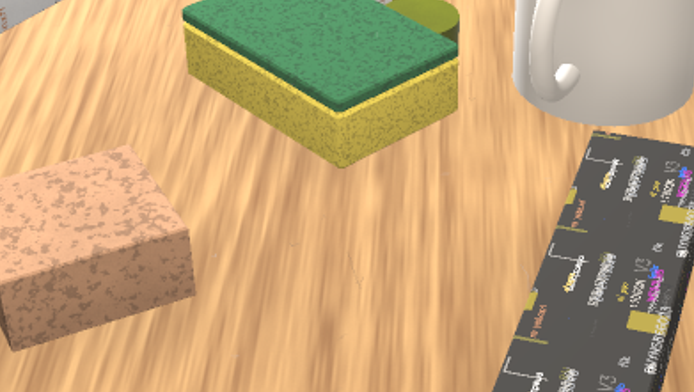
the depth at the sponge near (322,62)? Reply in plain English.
I'd estimate 64.0 cm.
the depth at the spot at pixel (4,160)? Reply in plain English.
I'd estimate 64.8 cm.
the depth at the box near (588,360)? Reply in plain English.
I'd estimate 47.9 cm.
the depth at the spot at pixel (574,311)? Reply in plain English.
I'd estimate 49.9 cm.
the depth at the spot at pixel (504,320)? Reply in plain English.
I'd estimate 55.4 cm.
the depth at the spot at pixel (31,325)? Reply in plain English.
I'd estimate 54.4 cm.
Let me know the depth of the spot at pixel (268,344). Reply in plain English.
54.7 cm or so.
